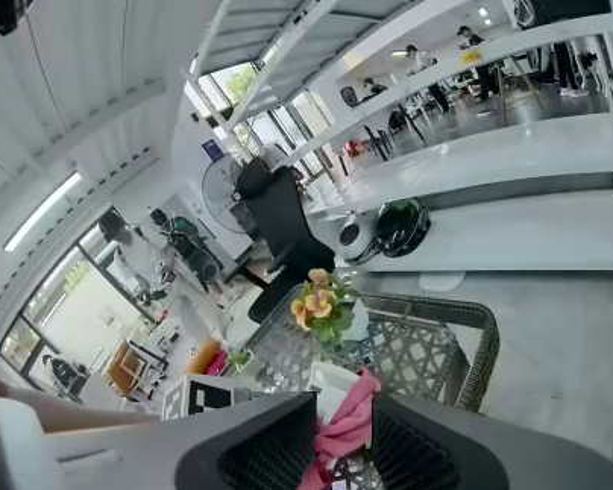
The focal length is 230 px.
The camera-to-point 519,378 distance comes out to 0.53 m.
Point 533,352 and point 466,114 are 4.01 m apart.
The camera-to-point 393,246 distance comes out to 1.32 m.
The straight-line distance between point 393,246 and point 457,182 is 0.60 m.
